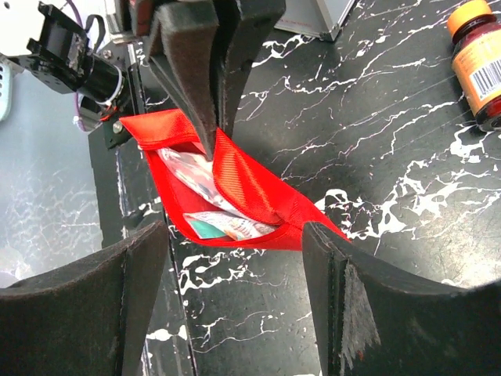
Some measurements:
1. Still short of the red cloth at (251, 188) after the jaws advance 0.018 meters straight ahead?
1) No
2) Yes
2
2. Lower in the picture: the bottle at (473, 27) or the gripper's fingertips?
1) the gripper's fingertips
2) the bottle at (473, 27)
1
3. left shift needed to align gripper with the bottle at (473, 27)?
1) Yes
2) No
2
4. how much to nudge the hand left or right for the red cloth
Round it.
Right 0.01 meters.
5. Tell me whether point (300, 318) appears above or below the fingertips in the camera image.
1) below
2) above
1
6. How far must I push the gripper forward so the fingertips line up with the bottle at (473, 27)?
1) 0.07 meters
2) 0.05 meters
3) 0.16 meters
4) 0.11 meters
3
